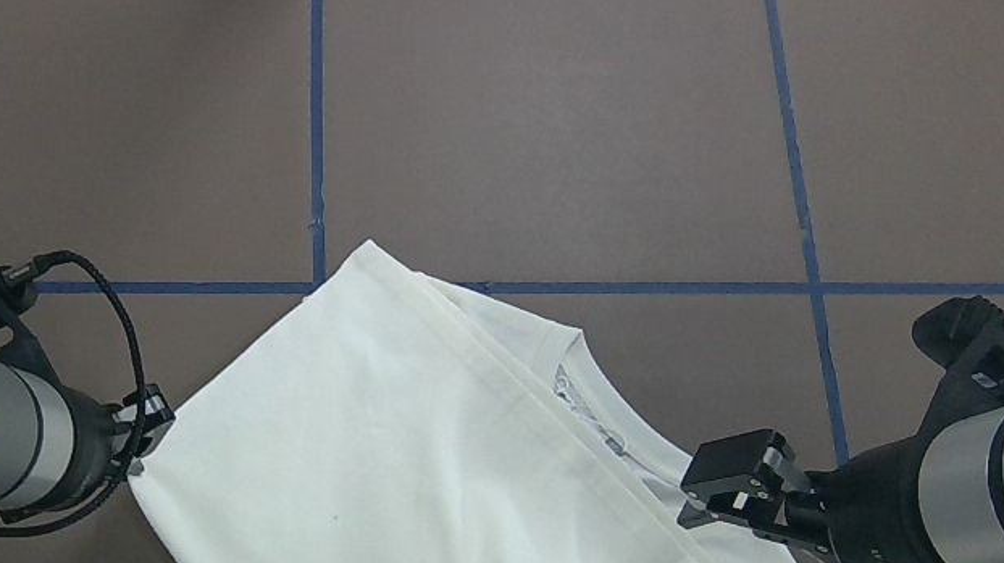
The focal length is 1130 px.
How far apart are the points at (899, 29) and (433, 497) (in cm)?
60.5
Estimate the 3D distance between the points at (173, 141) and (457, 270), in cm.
26.2
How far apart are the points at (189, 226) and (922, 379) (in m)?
0.591
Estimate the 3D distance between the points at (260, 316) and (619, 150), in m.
0.334
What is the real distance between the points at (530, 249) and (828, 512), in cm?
44.1
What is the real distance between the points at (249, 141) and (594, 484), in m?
0.401
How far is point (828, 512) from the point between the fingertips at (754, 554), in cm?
12.3
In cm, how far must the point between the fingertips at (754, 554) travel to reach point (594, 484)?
20.3
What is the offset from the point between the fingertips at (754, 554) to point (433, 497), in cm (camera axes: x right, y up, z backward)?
-16.6, 1.9, -19.2
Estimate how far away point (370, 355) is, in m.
0.860
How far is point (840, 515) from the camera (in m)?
0.509
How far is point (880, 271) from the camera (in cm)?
90.6
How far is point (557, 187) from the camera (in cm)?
93.5
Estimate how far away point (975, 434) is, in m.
0.442
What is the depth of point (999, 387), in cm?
49.7
